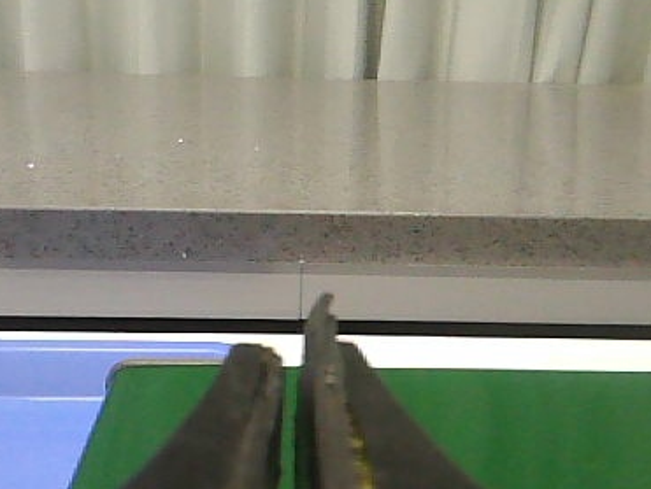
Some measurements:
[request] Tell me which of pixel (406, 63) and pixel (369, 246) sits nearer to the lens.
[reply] pixel (369, 246)
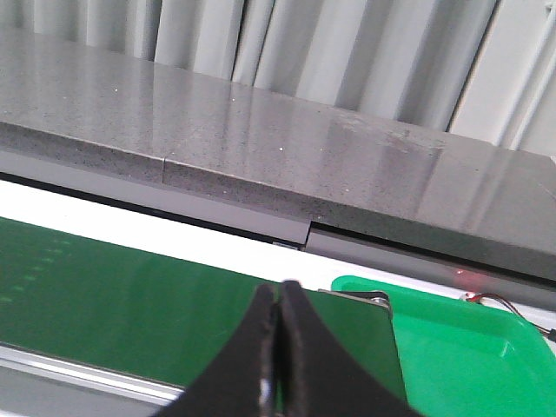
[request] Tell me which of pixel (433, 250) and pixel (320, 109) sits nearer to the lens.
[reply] pixel (433, 250)
